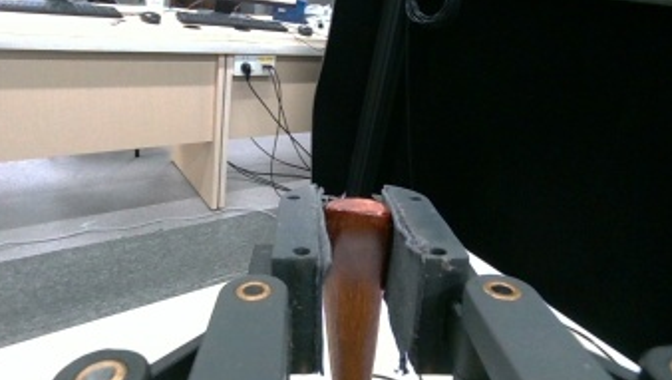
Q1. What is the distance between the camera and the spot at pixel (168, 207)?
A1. 184.5 centimeters from the camera.

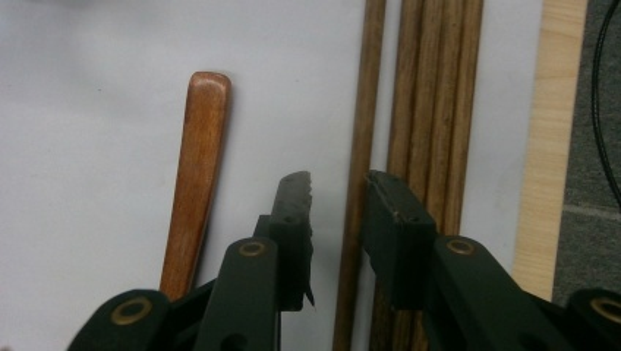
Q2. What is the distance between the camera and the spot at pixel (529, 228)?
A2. 12.8 centimeters from the camera.

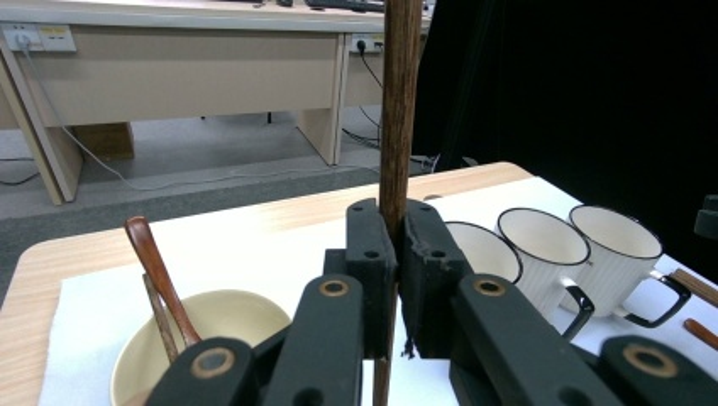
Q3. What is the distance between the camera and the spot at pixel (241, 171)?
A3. 185.1 centimeters from the camera.

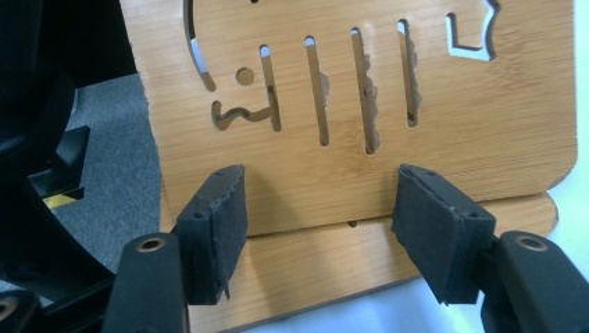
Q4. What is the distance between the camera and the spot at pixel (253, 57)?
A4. 9.6 centimeters from the camera.

